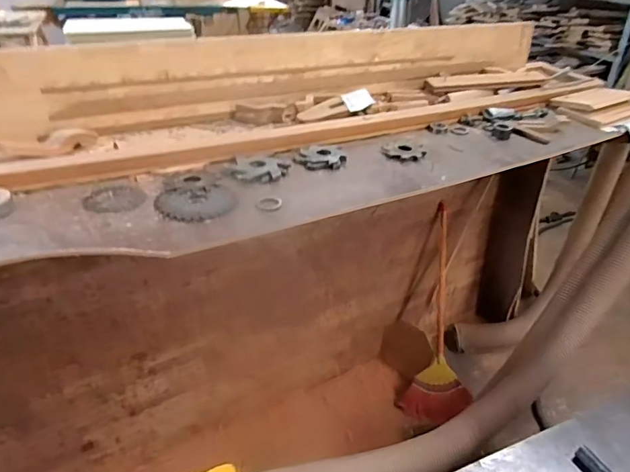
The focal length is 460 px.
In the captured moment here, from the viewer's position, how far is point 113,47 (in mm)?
1091

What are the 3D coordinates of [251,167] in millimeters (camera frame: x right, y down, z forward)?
(-132, -145, 1002)

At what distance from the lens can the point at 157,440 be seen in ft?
5.772

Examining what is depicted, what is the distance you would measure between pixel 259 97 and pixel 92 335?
2.872 feet

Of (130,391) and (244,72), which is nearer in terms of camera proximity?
(244,72)

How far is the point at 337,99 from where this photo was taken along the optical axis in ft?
4.264

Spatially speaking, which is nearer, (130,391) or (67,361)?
(67,361)

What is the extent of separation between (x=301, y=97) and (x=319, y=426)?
1.448 metres

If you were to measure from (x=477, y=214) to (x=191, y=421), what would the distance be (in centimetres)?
151.8

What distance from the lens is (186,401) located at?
1.770 m

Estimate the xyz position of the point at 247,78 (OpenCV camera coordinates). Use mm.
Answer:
(-170, -408, 1224)

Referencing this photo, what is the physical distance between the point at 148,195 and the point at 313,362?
122.9 cm

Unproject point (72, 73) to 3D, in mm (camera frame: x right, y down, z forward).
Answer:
(-529, -358, 1078)

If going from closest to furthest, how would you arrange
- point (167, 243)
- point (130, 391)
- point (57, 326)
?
point (167, 243) < point (57, 326) < point (130, 391)

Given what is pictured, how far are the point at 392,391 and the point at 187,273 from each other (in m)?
1.054

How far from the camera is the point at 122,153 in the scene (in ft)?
3.466

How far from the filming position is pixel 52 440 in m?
1.484

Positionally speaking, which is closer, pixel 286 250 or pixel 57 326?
pixel 57 326

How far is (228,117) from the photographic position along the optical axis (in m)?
1.245

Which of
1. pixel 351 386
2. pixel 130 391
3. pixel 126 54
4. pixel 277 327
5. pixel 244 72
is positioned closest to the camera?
pixel 126 54

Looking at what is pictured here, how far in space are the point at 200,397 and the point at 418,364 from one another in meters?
0.919

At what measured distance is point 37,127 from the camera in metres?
1.103

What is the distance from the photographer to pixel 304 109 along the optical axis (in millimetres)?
1273
